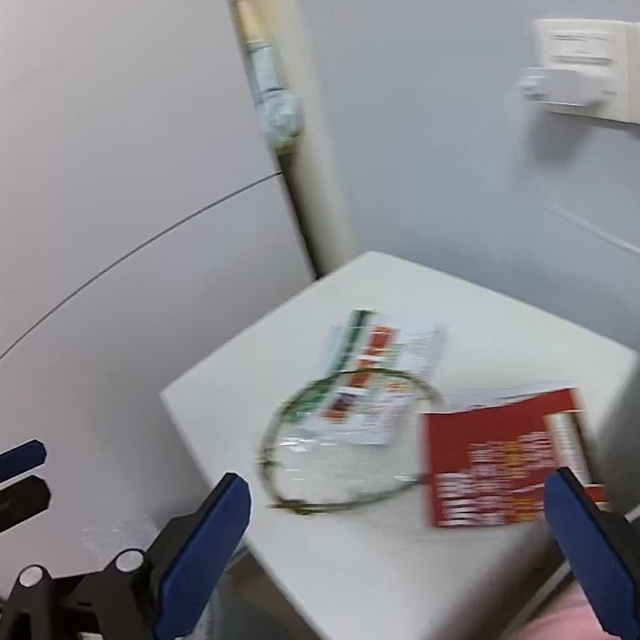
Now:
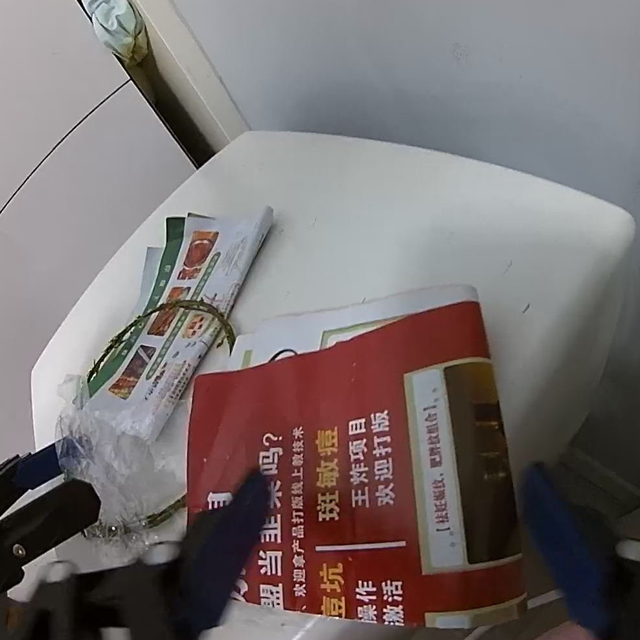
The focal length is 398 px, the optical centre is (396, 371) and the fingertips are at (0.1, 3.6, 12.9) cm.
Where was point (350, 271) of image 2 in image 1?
[501, 370]
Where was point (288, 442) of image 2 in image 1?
[491, 447]
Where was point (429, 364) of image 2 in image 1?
[560, 410]
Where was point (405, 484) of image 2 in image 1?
[555, 458]
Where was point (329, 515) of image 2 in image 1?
[519, 476]
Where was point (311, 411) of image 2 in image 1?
[501, 432]
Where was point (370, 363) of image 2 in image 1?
[530, 412]
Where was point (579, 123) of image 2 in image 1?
[616, 302]
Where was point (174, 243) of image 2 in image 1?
[354, 328]
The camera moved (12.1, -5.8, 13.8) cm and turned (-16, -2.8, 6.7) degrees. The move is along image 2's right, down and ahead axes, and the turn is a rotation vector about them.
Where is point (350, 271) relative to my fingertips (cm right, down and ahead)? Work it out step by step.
Same point in image 1: (501, 370)
Lens distortion: small
Corrected for the turn = (501, 370) rotated by (16, 2.8, -6.7) degrees = (520, 241)
Parallax in x = 520 - 350 = 170 px
Pixels from centre = 520 - 396 = 124 px
Depth = (focal length × move right - pixels from centre × move ahead) / parallax = (398 × 12.1 - 124 × 13.8) / 170 = (4815.8 - 1711.2) / 170 = 3104.6 / 170 = 18.3 cm
Right of the camera = (x - centre x) × depth / focal length = (350 - 396) × 18.3 / 398 = -2.1 cm
Down from the camera = (y - centre y) × depth / focal length = (271 - 371) × 18.3 / 398 = -4.6 cm
Offset = (right, down, depth) - fingertips = (-2.1, -4.6, 18.3) - (0.1, 3.6, 12.9) = (-2.2, -8.2, 5.4) cm
Between the fingers? no
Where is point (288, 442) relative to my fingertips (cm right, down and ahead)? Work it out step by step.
Same point in image 1: (491, 447)
Lens distortion: small
Corrected for the turn = (491, 447) rotated by (16, 2.8, -6.7) degrees = (513, 323)
Parallax in x = 513 - 288 = 225 px
Pixels from centre = 513 - 396 = 117 px
Depth = (focal length × move right - pixels from centre × move ahead) / parallax = (398 × 12.1 - 117 × 13.8) / 225 = (4815.8 - 1614.6) / 225 = 3201.2 / 225 = 14.2 cm
Right of the camera ≈ -4.0 cm
Down from the camera ≈ 2.7 cm
Offset = (right, down, depth) - fingertips = (-4.0, 2.7, 14.2) - (0.1, 3.6, 12.9) = (-4.1, -0.9, 1.3) cm
Between the fingers? no
